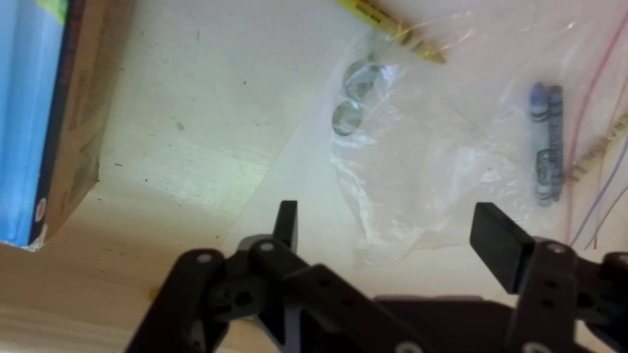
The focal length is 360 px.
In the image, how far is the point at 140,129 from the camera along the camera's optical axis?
184mm

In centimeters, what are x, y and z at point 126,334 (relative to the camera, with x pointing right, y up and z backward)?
(-10.0, -8.3, -19.0)

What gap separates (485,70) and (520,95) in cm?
2.8

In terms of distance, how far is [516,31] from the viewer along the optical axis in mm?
180

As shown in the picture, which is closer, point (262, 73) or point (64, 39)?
point (64, 39)

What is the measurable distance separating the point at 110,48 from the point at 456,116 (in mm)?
170

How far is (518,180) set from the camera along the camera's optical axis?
0.756 feet

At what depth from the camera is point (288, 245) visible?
12.6 cm

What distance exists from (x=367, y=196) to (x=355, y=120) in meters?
0.053

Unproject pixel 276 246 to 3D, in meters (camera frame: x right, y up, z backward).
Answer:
(-0.013, -0.023, -0.117)

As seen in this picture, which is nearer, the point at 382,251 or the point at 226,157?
the point at 226,157

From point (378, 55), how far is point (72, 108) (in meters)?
0.132

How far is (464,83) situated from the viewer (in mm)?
191

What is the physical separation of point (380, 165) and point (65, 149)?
6.02 inches

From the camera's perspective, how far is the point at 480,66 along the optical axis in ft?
0.613

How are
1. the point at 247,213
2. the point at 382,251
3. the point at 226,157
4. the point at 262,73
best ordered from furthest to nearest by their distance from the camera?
the point at 382,251, the point at 247,213, the point at 226,157, the point at 262,73

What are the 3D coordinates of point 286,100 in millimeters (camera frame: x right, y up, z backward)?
(-15, 40, -185)

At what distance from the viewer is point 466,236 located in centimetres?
25.2

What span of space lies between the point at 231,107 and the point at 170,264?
0.384 feet

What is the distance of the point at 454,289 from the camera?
0.283 meters

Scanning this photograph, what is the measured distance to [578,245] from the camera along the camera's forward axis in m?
0.272

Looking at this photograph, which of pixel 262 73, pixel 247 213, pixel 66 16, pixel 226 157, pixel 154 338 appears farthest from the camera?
pixel 247 213

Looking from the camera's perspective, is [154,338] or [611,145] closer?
[154,338]
